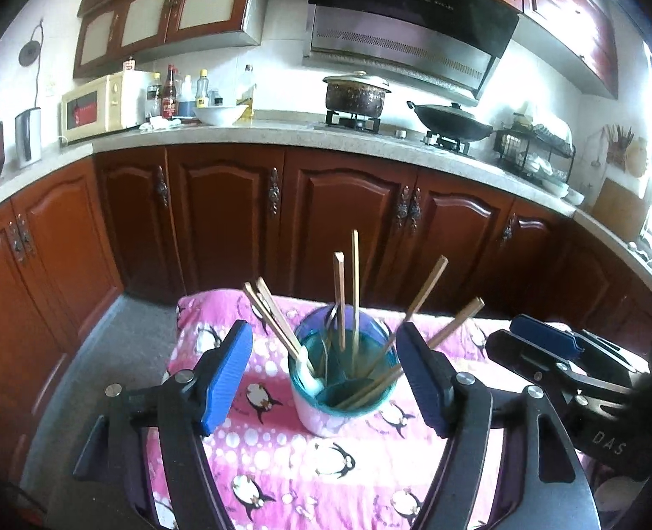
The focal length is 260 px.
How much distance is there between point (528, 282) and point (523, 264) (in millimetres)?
126

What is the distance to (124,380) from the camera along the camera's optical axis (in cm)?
70.4

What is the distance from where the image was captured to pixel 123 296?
100.6cm

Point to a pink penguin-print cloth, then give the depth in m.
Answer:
[285, 465], 0.242 m

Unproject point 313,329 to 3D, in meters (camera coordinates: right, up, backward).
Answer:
(-0.014, -0.072, -0.285)

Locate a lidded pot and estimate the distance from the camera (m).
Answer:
(357,97), 0.734 m

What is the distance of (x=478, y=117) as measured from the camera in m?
1.028

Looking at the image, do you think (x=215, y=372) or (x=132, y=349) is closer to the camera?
(x=215, y=372)

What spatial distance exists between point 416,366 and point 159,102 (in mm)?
1258

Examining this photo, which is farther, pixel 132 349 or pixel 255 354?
pixel 132 349

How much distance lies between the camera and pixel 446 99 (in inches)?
39.47

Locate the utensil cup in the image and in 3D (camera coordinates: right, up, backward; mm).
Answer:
[342,383], at (19, -137, -281)

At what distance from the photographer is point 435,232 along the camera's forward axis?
82.0 cm

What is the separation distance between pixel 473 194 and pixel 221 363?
877 mm

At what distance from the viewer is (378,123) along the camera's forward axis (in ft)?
2.876

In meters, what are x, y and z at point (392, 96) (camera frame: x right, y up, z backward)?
(0.317, 0.800, -1.026)

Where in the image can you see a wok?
(452, 122)

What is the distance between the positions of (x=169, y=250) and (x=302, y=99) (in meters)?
0.892

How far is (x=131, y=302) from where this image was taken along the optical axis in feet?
3.361

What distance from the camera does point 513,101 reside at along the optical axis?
0.935 meters

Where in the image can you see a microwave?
(103, 105)

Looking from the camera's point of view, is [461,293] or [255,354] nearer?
[255,354]
